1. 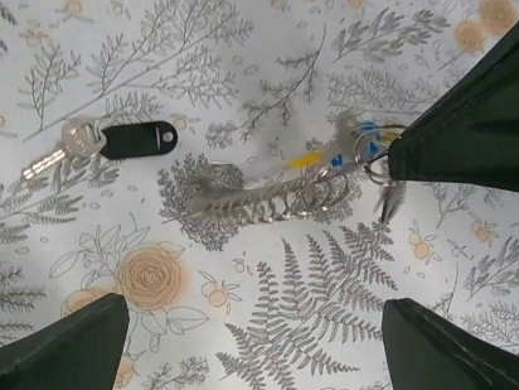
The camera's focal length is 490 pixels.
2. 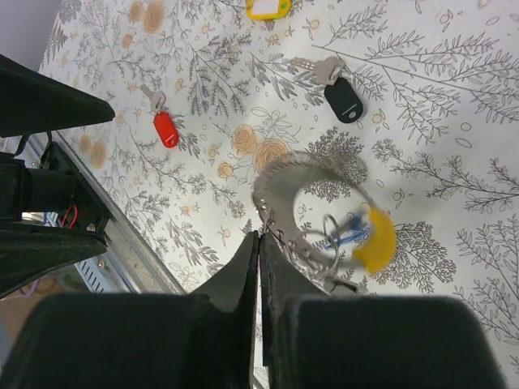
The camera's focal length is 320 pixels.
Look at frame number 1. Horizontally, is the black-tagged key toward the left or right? Left
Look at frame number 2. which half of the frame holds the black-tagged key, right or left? Right
